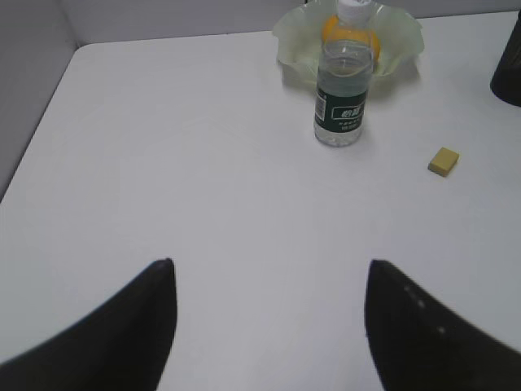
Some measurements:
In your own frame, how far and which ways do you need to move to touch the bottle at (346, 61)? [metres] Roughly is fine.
Right by 0.08 m, up by 0.04 m, forward by 0.33 m.

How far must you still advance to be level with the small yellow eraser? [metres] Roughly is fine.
Around 0.33 m.

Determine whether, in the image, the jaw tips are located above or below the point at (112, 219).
Below.

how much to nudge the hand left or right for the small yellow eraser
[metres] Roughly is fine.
Right by 0.20 m.

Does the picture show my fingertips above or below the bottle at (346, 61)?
Below.

